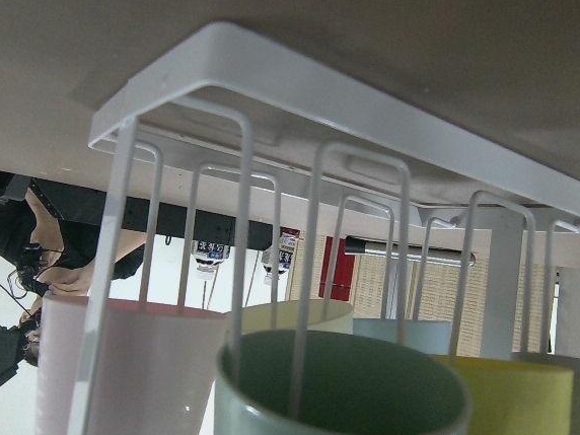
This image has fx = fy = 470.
Between the point at (428, 377) and the point at (284, 319), the more distant from the lens is the point at (284, 319).
The distance between the lens and the point at (52, 8) is 4 in.
From where the picture was taken, the point at (468, 118) is about 6 in away.
